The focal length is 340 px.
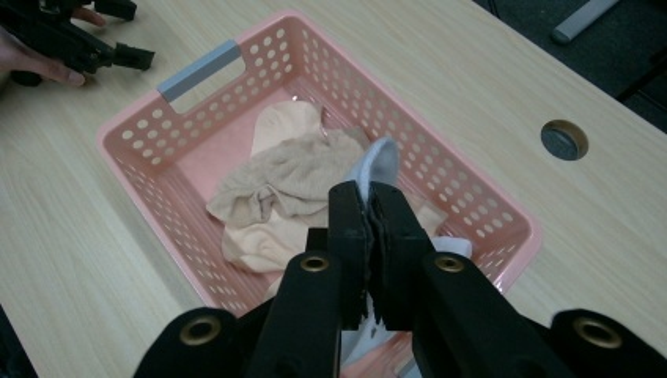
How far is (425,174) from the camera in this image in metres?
0.31

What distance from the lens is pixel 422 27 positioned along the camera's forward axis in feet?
1.37

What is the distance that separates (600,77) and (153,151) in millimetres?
1412

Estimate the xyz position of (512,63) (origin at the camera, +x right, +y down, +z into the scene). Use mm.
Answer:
(209, -145, 396)

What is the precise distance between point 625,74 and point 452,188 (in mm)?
1309

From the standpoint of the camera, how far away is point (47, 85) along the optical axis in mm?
389

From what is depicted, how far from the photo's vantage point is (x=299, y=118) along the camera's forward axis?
1.180ft

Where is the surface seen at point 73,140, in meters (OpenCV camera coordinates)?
(-0.278, -0.051, 0.363)

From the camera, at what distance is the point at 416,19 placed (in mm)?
420

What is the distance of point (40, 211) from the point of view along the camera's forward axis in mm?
335

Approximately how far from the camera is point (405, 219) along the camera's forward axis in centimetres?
8.6

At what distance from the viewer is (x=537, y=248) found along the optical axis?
0.776 feet

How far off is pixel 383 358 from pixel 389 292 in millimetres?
228

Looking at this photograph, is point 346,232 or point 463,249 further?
point 463,249

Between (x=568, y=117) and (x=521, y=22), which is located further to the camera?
(x=521, y=22)

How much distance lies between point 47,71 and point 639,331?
617 millimetres

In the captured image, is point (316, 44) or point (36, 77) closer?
point (316, 44)
